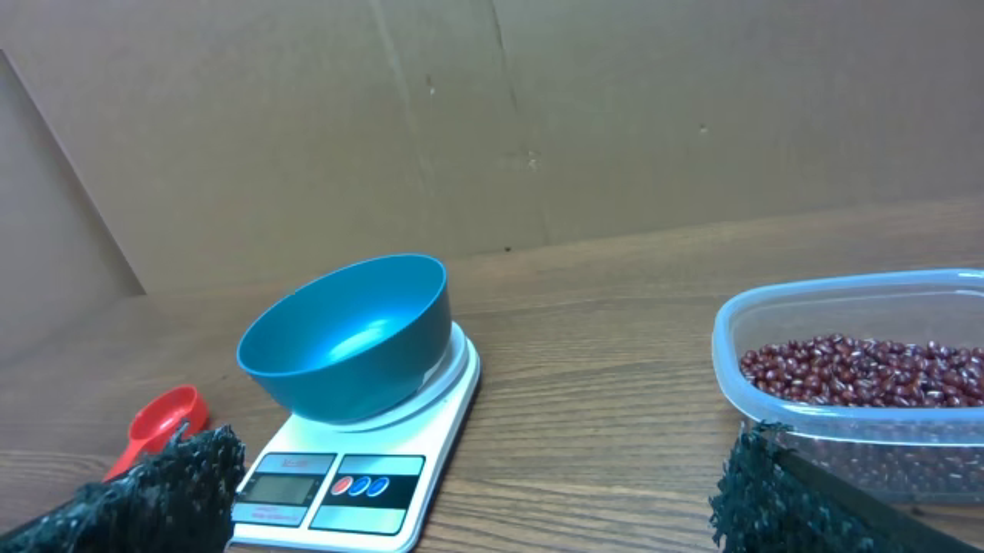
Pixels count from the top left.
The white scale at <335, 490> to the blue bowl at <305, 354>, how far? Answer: 140 millimetres.
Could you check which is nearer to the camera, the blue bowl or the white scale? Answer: The white scale.
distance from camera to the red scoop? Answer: 490 millimetres.
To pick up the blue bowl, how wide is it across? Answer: 136 millimetres.
